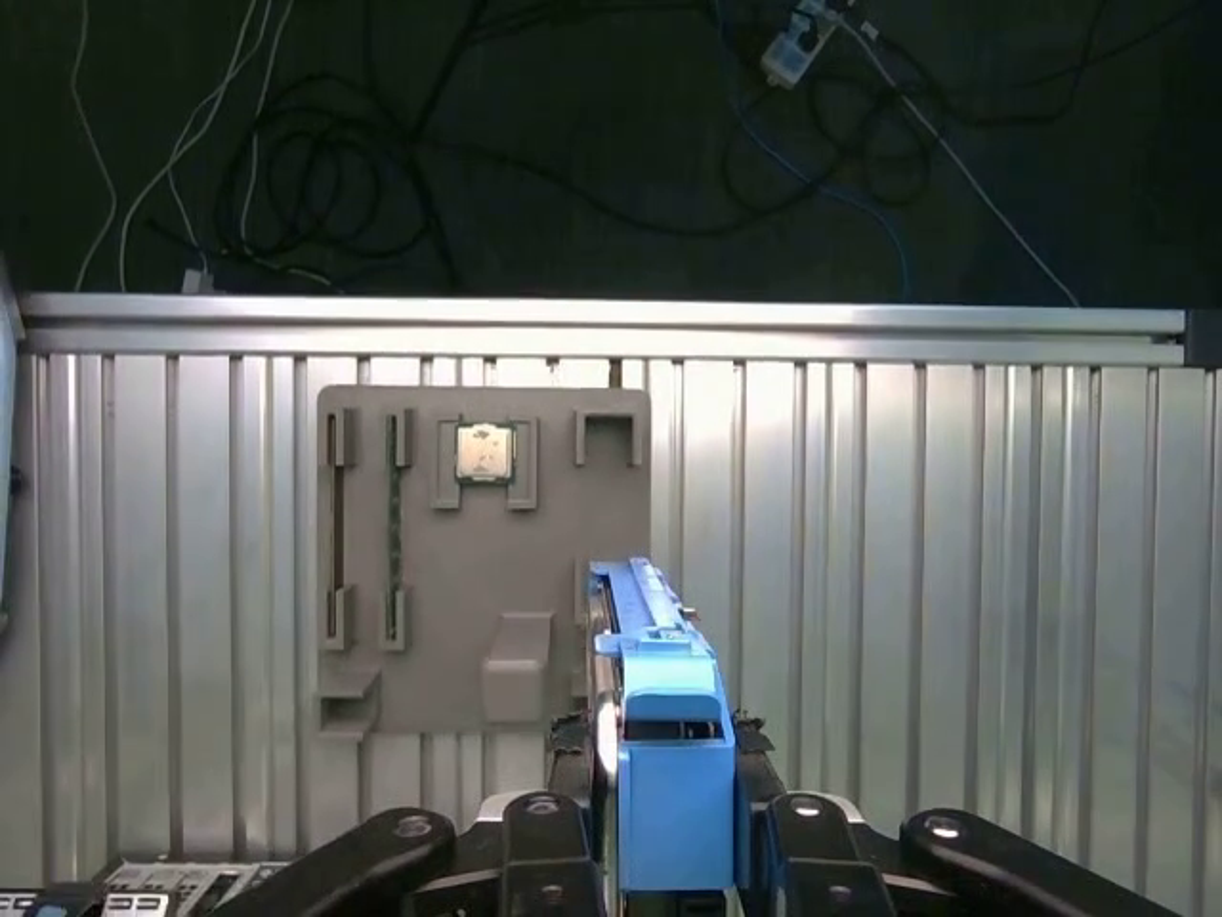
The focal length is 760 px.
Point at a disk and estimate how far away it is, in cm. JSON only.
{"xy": [659, 734], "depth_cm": 13.8}
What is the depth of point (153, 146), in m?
1.262
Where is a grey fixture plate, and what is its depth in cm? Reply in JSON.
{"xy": [480, 575], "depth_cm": 47.1}
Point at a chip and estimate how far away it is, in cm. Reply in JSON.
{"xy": [482, 453], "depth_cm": 45.6}
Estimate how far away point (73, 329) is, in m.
0.465
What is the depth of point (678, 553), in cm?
48.4
